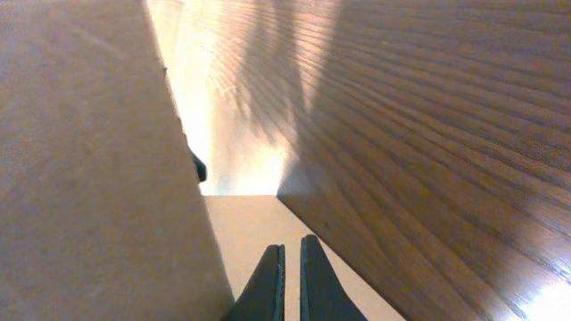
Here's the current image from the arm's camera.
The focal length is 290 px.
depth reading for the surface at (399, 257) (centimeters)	17.3
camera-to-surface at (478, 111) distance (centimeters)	13.7
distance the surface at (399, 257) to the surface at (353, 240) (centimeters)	3.8
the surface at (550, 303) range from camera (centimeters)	11.3
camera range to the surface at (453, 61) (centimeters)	14.7
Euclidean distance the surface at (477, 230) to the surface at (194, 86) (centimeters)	58.8
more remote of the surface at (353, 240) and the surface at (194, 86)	surface at (194, 86)
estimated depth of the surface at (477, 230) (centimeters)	13.6
